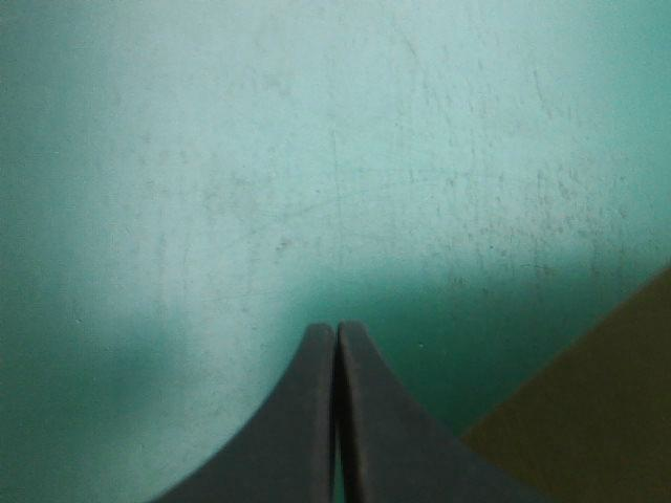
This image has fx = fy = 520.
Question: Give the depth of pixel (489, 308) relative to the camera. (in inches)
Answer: 11.8 inches

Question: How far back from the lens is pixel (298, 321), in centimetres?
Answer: 25.6 centimetres

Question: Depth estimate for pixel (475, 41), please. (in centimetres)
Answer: 33.4 centimetres

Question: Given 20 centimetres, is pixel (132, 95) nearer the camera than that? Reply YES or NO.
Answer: NO

